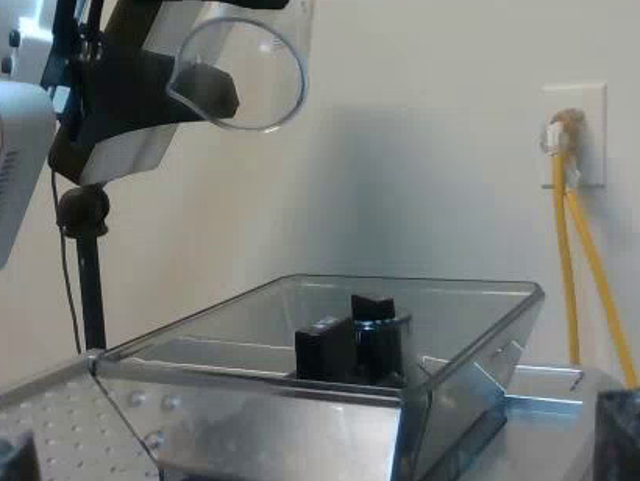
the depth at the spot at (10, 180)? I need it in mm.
308mm
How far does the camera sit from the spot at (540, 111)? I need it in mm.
1183mm
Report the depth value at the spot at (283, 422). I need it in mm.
326mm
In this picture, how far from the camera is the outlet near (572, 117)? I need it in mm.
1158mm
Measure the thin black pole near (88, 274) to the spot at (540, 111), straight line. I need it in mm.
583mm
